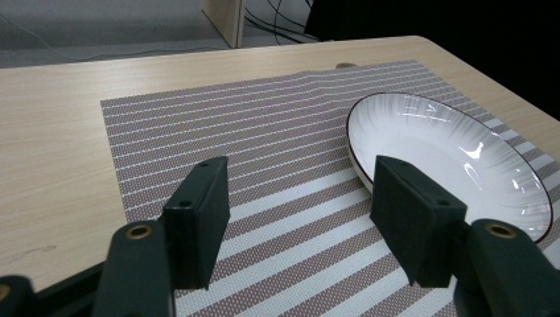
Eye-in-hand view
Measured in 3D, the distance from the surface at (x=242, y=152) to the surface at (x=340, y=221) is 4.0 inches.
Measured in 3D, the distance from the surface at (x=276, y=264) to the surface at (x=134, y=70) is 10.1 inches.
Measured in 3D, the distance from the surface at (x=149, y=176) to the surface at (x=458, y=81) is 18.2 inches.
